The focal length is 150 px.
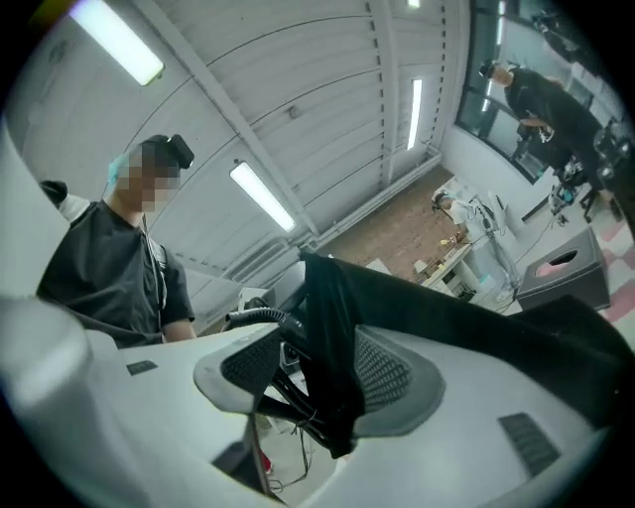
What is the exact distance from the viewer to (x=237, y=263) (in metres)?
2.594

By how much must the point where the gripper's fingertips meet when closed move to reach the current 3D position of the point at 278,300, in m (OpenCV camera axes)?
(-0.034, -0.001, 0.050)

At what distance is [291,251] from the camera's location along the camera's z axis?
284.5cm

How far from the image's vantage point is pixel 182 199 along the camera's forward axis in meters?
1.381

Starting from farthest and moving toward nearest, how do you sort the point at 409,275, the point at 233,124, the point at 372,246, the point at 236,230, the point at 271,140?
the point at 372,246 → the point at 409,275 → the point at 236,230 → the point at 271,140 → the point at 233,124

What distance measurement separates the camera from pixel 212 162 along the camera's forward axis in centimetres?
129.7

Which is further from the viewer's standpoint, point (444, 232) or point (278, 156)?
point (444, 232)

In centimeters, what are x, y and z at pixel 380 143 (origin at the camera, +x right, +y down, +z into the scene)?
(113.6, -190.3, 216.4)

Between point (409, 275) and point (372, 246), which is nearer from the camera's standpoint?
point (409, 275)

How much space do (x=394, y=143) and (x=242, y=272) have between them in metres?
3.574

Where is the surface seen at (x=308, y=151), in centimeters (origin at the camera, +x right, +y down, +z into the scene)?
(-9.8, -134.3, 177.6)

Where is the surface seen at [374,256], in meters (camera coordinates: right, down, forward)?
(1.181, 0.087, 2.881)

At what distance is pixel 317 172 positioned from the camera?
6.940 ft

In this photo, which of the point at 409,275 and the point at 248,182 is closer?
the point at 248,182

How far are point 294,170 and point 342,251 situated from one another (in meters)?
1.878

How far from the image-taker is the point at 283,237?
2743 mm

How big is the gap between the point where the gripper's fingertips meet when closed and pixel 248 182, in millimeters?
1603

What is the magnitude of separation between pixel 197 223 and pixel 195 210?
0.214 metres

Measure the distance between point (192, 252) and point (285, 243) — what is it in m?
1.556

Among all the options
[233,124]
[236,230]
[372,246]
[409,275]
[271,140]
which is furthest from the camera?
[372,246]

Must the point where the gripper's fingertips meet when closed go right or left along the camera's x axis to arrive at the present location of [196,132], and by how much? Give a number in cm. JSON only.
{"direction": "left", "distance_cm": 113.2}

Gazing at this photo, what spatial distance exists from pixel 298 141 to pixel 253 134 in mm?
619

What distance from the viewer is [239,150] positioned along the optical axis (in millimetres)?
1357

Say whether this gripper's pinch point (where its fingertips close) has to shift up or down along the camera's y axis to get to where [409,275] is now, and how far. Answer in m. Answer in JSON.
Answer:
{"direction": "down", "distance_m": 0.383}

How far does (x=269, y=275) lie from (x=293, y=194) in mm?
1826

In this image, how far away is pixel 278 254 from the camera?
2695 millimetres

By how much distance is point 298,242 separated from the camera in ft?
9.584
